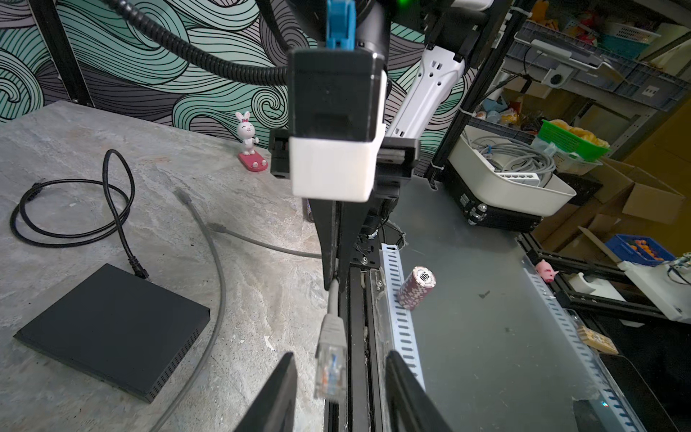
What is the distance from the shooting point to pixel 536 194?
582 millimetres

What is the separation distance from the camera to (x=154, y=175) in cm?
50.7

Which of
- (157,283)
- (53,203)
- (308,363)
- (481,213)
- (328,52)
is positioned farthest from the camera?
(481,213)

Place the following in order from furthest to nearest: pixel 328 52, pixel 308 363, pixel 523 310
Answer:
pixel 523 310 > pixel 308 363 > pixel 328 52

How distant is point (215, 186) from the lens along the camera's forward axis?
1.733 feet

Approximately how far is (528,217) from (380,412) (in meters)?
0.607

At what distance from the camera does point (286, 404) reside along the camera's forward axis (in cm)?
7.2

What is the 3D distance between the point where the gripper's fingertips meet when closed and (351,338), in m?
0.300

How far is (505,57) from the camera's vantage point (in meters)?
0.574

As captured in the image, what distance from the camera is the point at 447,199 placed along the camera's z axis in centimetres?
72.8

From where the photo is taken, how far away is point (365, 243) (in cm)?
50.2

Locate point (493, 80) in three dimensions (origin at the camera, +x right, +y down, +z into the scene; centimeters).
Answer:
(38.5, -33.3, 60.8)

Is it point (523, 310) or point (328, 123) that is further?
point (523, 310)

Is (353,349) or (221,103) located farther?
(221,103)

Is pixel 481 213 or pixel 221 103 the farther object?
pixel 221 103

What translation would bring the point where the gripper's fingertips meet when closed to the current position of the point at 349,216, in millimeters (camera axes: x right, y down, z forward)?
(7, -54, 67)

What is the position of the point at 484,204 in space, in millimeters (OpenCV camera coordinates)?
(368, -41, 616)

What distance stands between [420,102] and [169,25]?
2.029 ft

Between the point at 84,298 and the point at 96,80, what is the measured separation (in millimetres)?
645

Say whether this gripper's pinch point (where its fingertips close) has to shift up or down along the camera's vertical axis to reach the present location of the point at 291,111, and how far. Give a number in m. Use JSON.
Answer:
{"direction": "up", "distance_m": 0.085}

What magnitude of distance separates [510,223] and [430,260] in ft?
0.991

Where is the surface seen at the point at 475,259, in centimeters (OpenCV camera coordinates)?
(32.0, 8.2, 57.2)

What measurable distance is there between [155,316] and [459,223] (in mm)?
665

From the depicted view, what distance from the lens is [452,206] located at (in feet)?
2.321

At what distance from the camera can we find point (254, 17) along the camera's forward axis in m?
0.564

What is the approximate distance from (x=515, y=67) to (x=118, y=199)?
937 millimetres

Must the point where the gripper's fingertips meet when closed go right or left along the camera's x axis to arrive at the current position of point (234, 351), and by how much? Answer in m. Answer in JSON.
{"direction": "left", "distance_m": 0.139}
